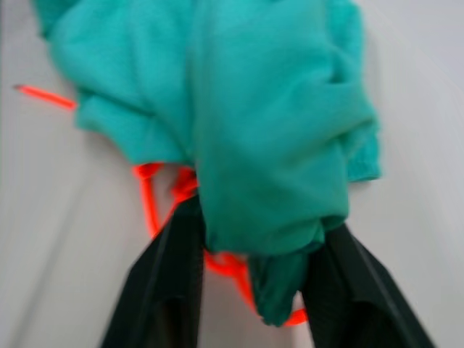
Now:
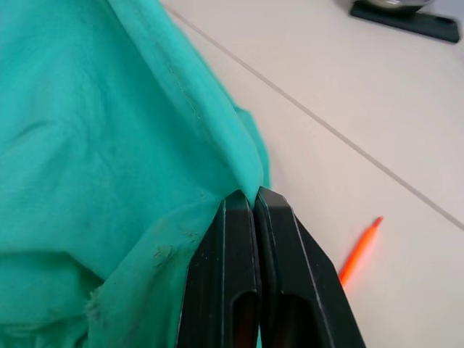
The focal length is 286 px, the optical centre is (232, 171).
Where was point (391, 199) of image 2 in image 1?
out of view
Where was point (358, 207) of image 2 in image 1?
out of view
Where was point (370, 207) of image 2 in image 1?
out of view
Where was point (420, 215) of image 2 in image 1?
out of view
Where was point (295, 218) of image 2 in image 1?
on the gripper
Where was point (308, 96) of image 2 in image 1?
out of view
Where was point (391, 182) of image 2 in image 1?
out of view
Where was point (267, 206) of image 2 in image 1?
on the gripper
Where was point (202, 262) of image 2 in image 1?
on the gripper
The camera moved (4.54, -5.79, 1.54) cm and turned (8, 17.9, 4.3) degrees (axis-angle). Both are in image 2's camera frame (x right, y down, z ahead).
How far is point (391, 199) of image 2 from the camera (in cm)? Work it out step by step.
Match in image 1: out of view, so can't triangulate
Depth by eye: about 20.7 cm
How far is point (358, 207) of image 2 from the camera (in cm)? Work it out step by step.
Match in image 1: out of view, so can't triangulate
Depth by eye: about 19.9 cm
